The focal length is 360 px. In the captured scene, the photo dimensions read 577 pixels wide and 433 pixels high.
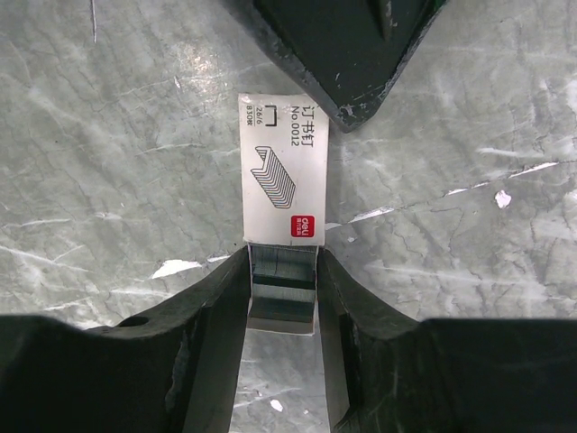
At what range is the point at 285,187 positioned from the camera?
0.411 ft

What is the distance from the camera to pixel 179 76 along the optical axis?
5.19 inches

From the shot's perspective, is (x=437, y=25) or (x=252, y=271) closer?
(x=437, y=25)

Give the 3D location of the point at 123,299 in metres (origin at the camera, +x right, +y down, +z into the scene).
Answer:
(-0.080, 0.040, 0.164)

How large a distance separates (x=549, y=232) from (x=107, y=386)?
0.160 metres

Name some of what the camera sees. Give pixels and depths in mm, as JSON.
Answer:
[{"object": "staple box", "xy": [281, 172], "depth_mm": 124}]

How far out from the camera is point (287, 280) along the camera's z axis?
0.143m

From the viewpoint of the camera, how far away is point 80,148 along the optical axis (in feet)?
0.469

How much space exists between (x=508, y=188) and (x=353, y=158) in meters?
0.062

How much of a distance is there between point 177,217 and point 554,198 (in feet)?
0.499

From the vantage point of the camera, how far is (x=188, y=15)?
0.125 metres

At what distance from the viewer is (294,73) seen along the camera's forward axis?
2.86 inches

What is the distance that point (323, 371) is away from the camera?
6.69 inches

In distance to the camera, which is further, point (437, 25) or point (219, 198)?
point (219, 198)

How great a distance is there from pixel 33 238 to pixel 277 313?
0.114 m

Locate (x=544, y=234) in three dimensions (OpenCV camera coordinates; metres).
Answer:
(0.101, 0.008, 0.142)

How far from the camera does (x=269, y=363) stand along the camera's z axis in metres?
0.170
